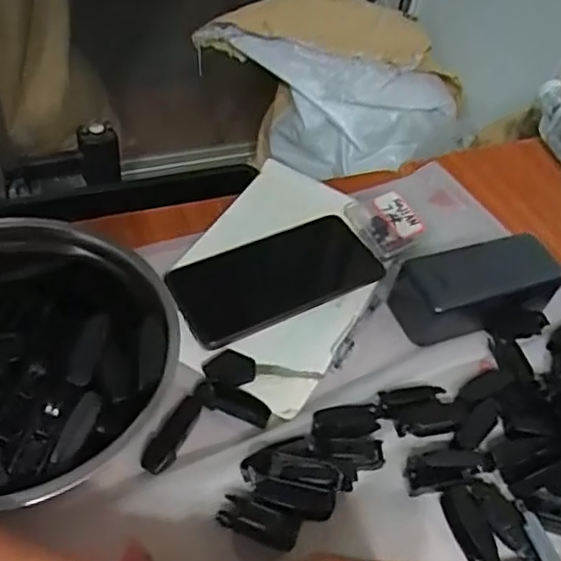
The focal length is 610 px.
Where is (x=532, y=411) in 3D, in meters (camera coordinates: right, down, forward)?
(0.177, 0.092, 0.429)

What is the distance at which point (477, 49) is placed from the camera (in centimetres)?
132.1

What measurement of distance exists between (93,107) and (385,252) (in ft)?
3.482

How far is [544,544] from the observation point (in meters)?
0.374

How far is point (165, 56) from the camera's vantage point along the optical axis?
1.244m

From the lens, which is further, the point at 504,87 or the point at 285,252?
the point at 504,87

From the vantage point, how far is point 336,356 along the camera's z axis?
45.5 centimetres

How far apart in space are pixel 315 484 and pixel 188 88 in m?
1.139

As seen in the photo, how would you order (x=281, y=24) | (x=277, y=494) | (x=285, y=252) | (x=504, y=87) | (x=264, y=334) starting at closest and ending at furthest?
(x=277, y=494) < (x=264, y=334) < (x=285, y=252) < (x=281, y=24) < (x=504, y=87)

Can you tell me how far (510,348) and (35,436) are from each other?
0.341 m

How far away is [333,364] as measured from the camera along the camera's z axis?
45.1 centimetres

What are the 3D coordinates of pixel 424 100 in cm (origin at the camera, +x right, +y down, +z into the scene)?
(25.4, -31.7, 107.6)

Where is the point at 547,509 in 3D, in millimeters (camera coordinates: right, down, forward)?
(168, 144, 387)

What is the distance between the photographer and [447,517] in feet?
1.286

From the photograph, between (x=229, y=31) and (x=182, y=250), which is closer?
(x=182, y=250)

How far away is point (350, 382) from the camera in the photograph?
0.441 m

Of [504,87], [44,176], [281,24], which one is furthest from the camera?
[504,87]

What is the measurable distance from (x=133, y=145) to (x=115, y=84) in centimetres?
21.7

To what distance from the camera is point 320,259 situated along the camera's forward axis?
1.668ft

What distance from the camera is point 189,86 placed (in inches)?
52.91

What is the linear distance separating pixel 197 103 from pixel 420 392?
3.660 feet

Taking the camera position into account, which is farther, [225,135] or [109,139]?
[225,135]

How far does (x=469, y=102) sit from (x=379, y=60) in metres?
0.487
